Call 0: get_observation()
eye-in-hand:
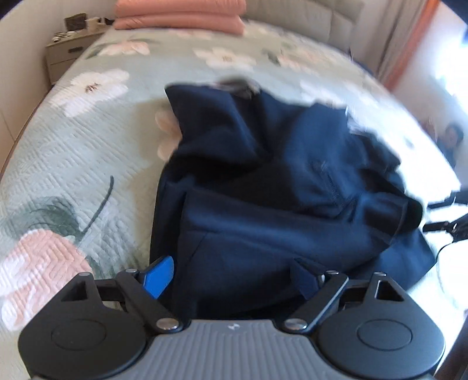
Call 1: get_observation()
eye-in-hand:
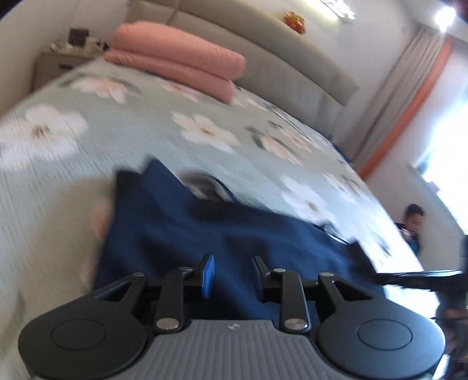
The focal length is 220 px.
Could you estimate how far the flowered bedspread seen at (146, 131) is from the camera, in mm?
about 394 mm

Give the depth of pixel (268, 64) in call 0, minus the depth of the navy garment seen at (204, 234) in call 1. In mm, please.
368 mm

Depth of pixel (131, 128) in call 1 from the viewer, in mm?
about 375 mm

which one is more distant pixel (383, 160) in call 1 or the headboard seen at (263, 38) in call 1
pixel (383, 160) in call 1

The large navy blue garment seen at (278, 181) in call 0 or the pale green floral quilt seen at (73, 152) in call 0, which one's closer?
the large navy blue garment

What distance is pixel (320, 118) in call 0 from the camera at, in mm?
about 312 mm

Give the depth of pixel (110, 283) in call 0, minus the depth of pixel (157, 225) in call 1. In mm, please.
-109 mm

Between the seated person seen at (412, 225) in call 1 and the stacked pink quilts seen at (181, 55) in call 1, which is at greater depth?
the seated person

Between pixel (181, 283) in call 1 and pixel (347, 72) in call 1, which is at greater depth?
pixel (347, 72) in call 1

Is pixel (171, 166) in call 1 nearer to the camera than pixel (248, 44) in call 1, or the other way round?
pixel (171, 166) in call 1

